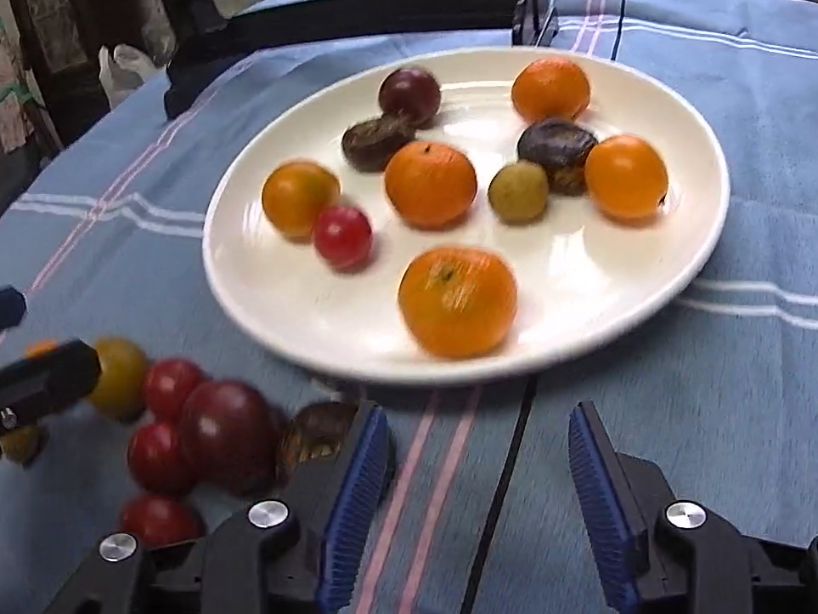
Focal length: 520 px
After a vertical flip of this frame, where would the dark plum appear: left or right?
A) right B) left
B
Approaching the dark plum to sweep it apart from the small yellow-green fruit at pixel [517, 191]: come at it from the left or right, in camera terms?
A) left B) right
B
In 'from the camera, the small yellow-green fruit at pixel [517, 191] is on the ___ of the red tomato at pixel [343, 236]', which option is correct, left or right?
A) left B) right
B
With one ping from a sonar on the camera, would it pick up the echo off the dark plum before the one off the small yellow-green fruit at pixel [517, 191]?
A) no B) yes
B
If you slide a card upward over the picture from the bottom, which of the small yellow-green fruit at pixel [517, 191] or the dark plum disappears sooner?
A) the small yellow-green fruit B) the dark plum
B
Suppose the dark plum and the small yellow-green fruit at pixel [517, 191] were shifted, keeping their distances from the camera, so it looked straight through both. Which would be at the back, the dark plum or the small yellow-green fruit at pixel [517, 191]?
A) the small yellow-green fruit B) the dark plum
A
